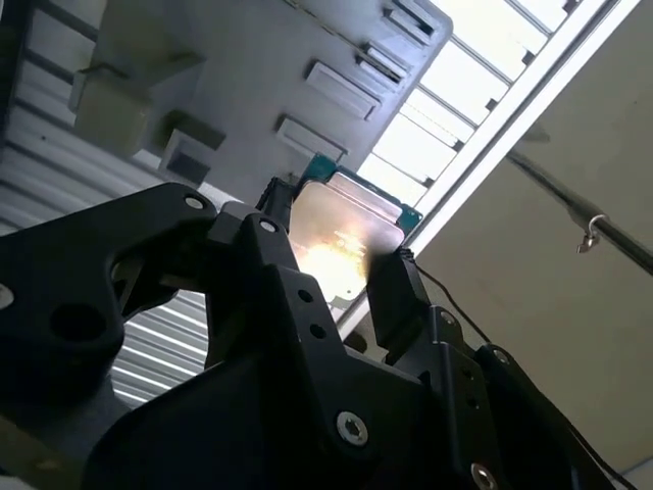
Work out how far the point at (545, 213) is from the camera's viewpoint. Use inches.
Its depth is about 50.7 inches.
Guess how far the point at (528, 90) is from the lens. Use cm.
Depth: 31.7 centimetres.
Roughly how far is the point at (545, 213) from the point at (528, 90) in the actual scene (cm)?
The distance is about 111.3 centimetres.
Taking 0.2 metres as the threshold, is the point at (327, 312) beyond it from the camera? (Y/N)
N.
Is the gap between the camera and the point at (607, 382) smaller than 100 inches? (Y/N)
Y.
